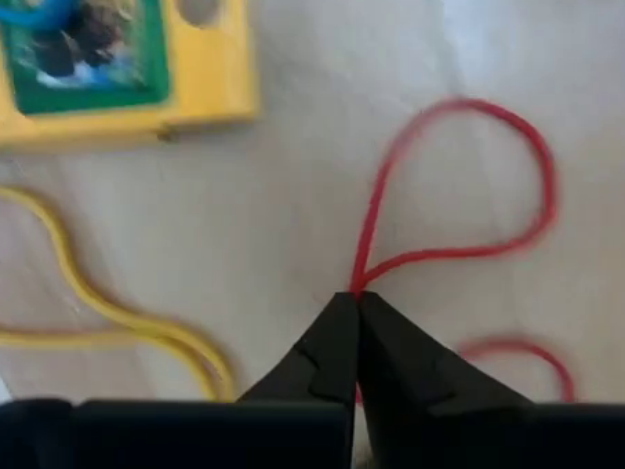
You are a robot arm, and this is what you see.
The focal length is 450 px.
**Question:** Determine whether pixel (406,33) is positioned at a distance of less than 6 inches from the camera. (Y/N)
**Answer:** Y

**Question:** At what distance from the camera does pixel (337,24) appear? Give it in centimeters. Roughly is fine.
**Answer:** 10 centimeters

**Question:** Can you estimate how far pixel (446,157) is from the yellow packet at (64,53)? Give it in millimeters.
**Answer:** 84 millimeters

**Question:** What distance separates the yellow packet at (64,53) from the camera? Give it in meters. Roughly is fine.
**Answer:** 0.09 meters

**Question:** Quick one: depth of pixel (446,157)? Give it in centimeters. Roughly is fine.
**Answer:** 10 centimeters

